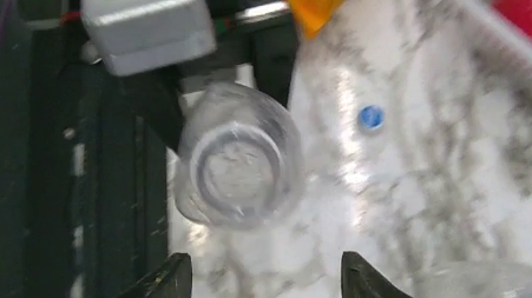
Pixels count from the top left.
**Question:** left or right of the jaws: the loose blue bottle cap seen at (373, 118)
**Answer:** right

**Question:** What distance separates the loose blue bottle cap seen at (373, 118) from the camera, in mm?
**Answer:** roughly 490 millimetres

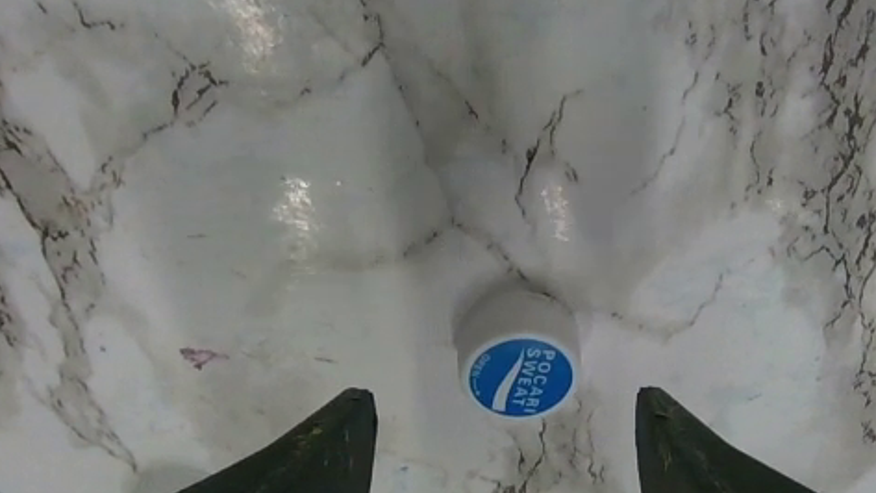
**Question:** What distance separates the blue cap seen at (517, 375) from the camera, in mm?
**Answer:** roughly 172 millimetres

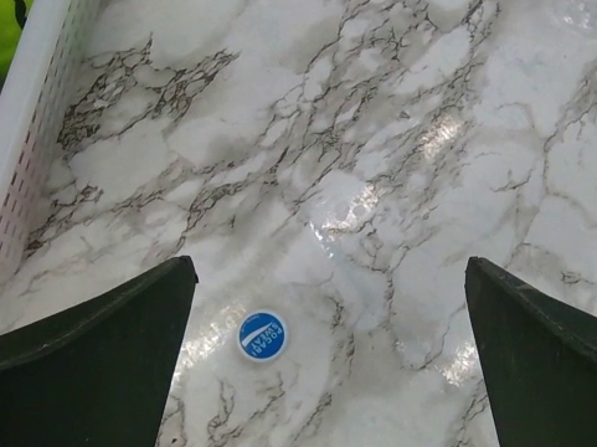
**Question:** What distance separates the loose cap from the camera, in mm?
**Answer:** roughly 266 millimetres

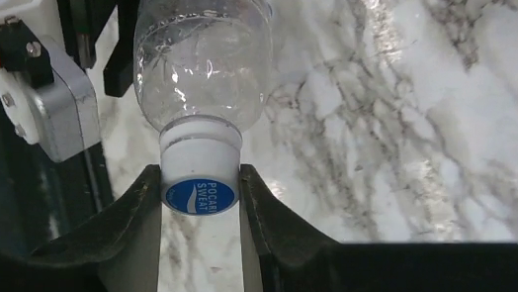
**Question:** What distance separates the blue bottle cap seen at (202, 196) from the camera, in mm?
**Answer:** roughly 110 millimetres

